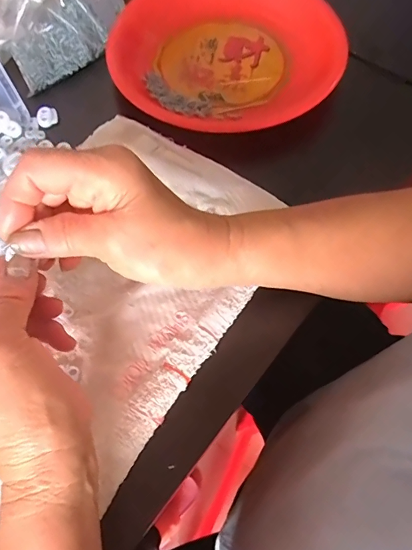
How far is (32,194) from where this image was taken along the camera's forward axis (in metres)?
0.231

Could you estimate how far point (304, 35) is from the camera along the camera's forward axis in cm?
45.7

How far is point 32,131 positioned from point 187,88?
156 millimetres

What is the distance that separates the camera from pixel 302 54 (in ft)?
1.482

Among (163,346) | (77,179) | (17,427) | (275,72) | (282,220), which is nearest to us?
(17,427)

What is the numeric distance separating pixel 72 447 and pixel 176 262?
0.364ft

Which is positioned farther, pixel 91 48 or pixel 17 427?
pixel 91 48

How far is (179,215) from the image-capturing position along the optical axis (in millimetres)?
237

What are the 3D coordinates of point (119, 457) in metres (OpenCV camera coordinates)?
(-0.057, 0.122, 0.278)

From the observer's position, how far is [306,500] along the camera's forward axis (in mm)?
272

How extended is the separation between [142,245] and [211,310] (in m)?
0.109

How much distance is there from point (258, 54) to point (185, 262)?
1.033ft

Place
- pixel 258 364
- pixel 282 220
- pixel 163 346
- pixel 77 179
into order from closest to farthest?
pixel 77 179
pixel 282 220
pixel 163 346
pixel 258 364

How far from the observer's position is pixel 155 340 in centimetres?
31.5

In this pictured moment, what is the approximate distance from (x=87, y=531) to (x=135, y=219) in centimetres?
16.5

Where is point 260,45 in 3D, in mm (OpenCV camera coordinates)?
(56, -239, 467)

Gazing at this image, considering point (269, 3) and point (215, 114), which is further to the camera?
point (269, 3)

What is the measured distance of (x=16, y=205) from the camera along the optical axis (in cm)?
23.2

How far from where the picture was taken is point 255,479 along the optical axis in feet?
1.272

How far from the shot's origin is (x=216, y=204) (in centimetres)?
36.8

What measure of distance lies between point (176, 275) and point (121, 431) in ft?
0.386

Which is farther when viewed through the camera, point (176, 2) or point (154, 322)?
point (176, 2)

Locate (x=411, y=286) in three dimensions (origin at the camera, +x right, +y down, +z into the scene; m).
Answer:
(0.144, 0.008, 0.308)
